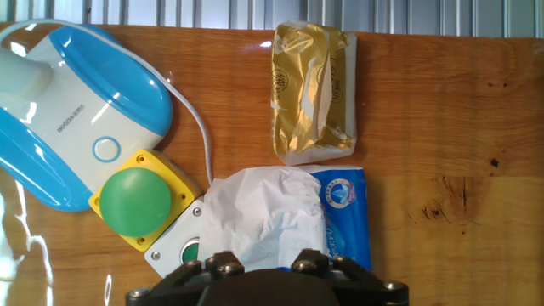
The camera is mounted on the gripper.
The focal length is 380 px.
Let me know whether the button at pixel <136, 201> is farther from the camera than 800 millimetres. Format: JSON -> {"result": false}
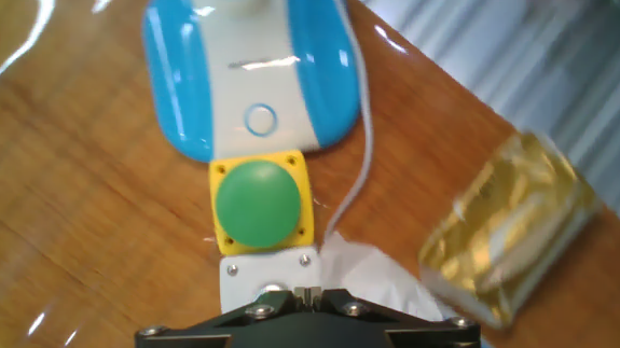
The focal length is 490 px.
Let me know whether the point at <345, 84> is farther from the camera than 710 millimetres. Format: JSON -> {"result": false}
